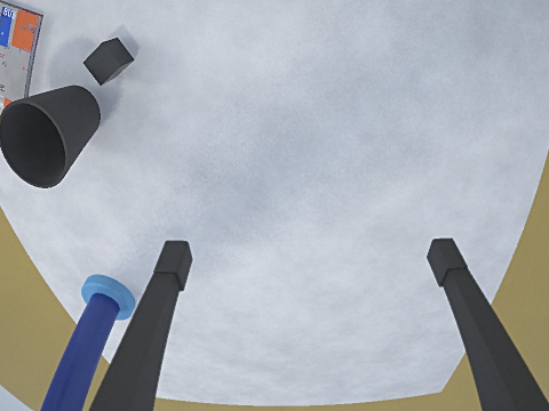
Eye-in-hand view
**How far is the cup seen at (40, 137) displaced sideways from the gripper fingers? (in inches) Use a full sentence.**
For the fingers to line up with the cup seen at (40, 137), the hand should shift 10.5 inches left.

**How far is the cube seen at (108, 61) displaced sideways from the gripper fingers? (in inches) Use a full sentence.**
For the fingers to line up with the cube seen at (108, 61), the hand should shift 6.5 inches left.

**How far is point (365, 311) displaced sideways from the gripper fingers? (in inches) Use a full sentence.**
For the fingers to line up with point (365, 311), the hand should shift 4.1 inches right.

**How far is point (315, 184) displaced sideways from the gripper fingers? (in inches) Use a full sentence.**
For the fingers to line up with point (315, 184), the hand should shift 0.8 inches right.

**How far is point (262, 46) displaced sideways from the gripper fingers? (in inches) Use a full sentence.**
For the fingers to line up with point (262, 46), the hand should shift 1.2 inches left.

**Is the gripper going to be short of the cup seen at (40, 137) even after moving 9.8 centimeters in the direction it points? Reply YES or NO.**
YES

